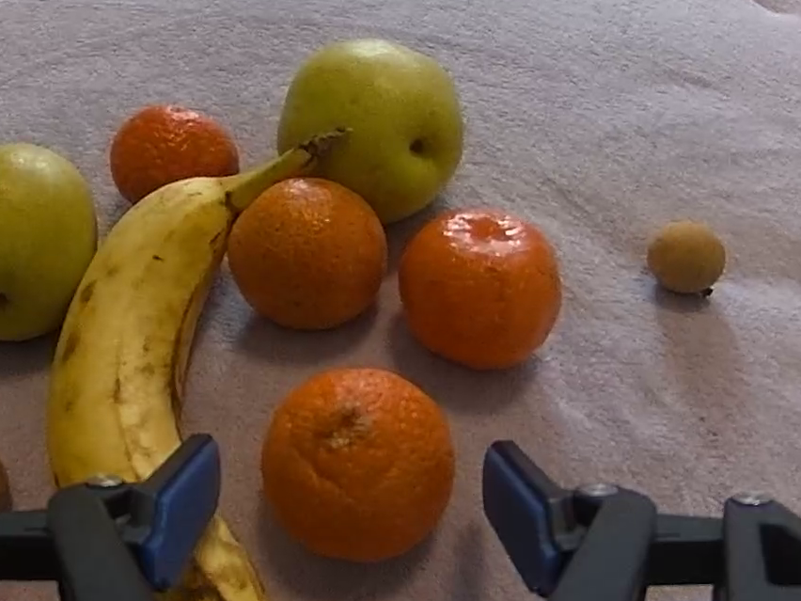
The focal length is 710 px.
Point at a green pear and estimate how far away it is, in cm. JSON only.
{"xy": [391, 97], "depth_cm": 21.0}
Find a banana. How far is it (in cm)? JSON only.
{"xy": [140, 296], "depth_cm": 19.1}
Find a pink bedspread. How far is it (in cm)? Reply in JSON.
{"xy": [683, 4], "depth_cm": 34.9}
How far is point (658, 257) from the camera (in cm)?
21.4
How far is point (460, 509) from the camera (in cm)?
17.6
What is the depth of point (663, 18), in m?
0.33
